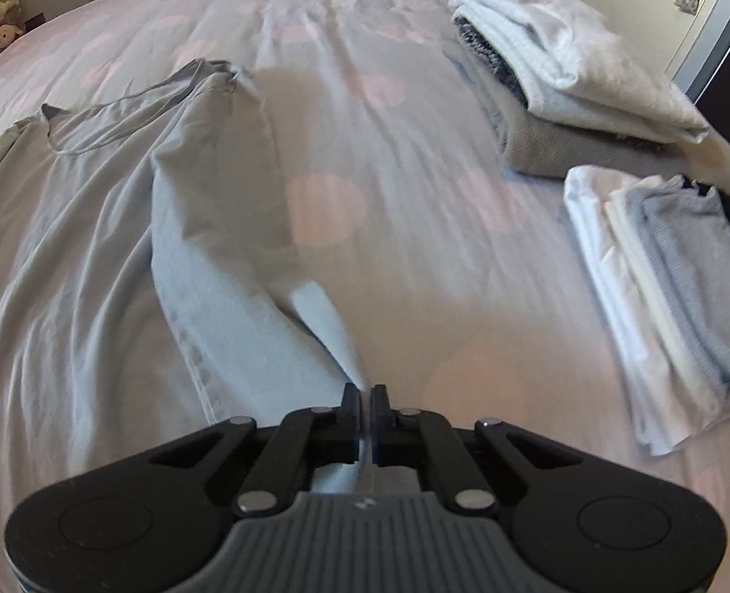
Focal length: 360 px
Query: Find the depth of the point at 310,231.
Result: 26.4 cm
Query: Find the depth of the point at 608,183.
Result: 26.3 cm
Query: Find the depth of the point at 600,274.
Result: 25.2 cm
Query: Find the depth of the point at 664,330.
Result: 20.2 cm
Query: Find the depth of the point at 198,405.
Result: 18.9 cm
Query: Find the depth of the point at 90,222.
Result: 25.0 cm
